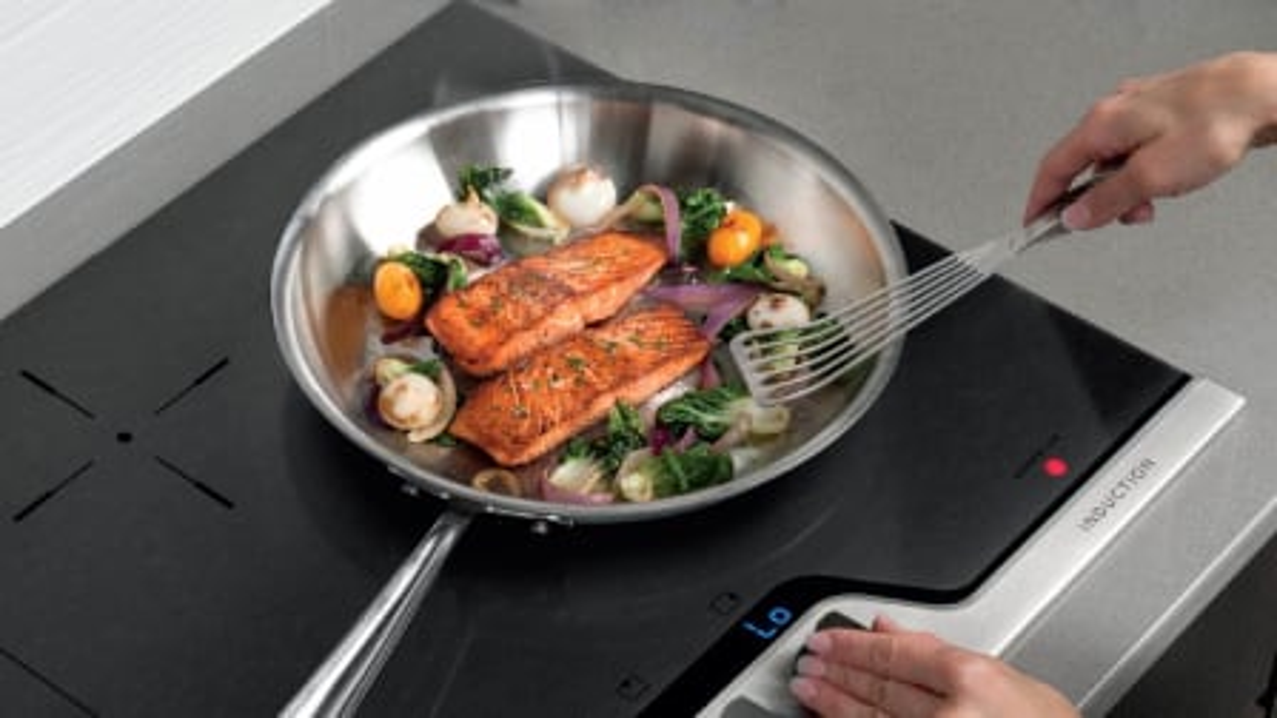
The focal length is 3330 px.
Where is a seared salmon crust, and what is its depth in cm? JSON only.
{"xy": [580, 383], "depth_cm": 155.9}
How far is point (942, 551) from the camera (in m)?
1.52
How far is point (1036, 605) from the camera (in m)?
1.50
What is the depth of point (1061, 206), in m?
1.59
